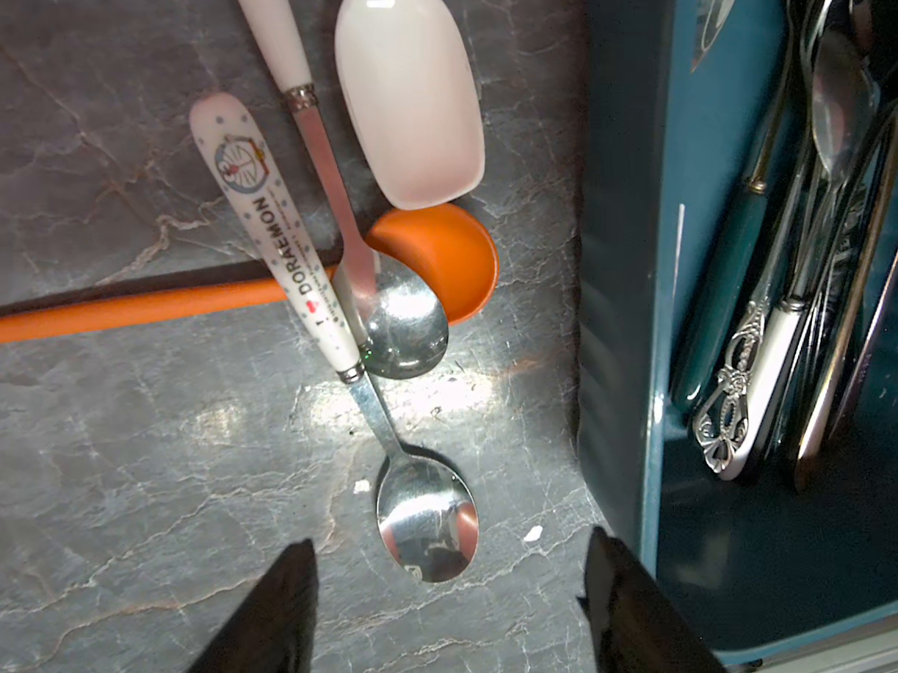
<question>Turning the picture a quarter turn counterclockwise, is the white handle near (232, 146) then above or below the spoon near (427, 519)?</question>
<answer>below</answer>
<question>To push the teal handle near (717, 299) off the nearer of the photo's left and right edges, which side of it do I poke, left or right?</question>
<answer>left</answer>
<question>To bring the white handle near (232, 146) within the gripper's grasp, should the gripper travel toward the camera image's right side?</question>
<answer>no</answer>
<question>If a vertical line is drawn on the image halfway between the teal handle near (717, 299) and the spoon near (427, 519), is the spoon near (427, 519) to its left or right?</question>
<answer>left</answer>
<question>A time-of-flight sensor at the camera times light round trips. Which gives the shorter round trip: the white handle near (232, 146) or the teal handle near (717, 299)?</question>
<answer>the white handle</answer>
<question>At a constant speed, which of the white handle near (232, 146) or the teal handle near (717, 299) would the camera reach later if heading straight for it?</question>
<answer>the teal handle</answer>
